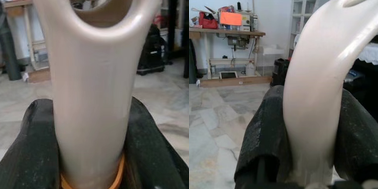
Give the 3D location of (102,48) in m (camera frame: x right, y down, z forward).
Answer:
(0.002, -0.014, 0.073)

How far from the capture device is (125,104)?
63 millimetres

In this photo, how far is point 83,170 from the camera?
0.221ft

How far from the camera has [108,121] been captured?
6.1 centimetres

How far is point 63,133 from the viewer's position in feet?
0.21

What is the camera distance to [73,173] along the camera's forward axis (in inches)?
2.70

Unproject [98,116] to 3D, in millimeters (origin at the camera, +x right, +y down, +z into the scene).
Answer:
(1, 5, 60)

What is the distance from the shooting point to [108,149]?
6.5cm

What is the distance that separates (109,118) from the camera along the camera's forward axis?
6.1 cm

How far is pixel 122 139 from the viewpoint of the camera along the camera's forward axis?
68mm

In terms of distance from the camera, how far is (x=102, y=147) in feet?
0.21

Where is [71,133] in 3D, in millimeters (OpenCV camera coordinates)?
(-6, 10, 63)
